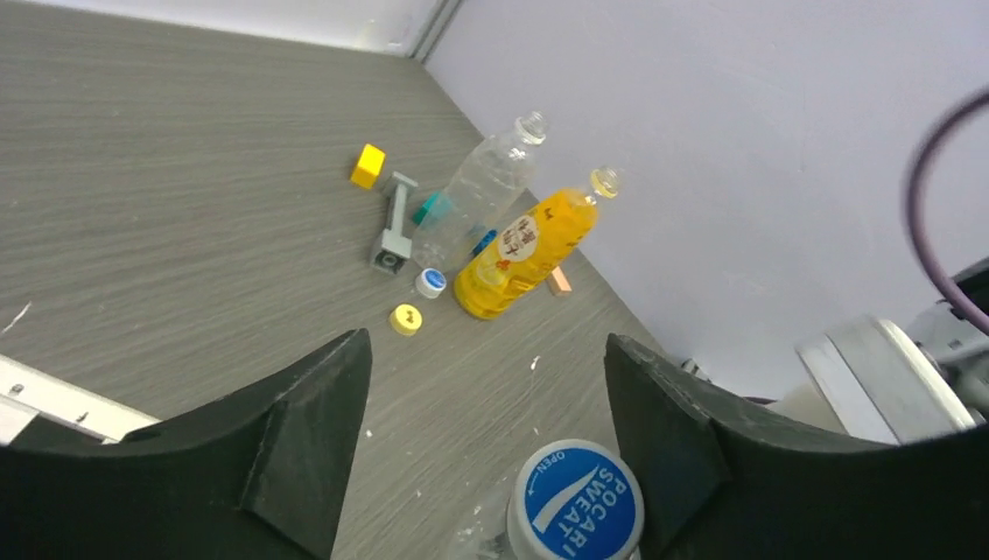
Q1. How far am I from the yellow bottle, measured at the fingertips (millimeters)?
A1. 358 mm

Q2. How far must the end effector move forward until its tips are level with the yellow cap at (406, 317) (millimeters)?
A2. 209 mm

Q3. How far do the fingertips need to slide left or right to match up with the yellow cap at (406, 317) (millimeters)?
A3. 82 mm to the left

Q4. How far do the arm's fingertips sit from the white-and-blue cap at (575, 508) (millimeters)?
A4. 56 mm

